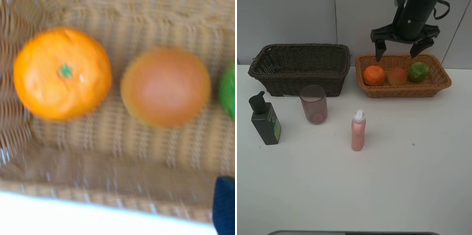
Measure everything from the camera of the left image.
end effector move to the green fruit near (233, 96) (L/R, U/D, F/B) (m; positive means right and up and forward): [0.105, 0.006, 0.110]
